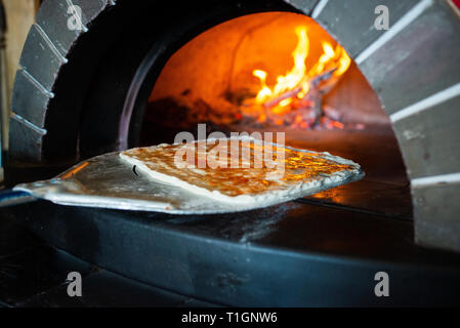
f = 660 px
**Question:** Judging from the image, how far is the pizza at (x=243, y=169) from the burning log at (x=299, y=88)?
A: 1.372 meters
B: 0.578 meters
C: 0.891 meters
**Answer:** B: 0.578 meters

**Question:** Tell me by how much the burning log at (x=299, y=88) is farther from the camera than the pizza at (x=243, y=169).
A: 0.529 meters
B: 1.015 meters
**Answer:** A: 0.529 meters

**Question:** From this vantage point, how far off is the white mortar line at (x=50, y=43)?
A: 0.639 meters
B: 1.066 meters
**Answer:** B: 1.066 meters

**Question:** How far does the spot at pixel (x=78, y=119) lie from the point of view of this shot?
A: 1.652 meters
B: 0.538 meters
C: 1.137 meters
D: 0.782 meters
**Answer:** C: 1.137 meters

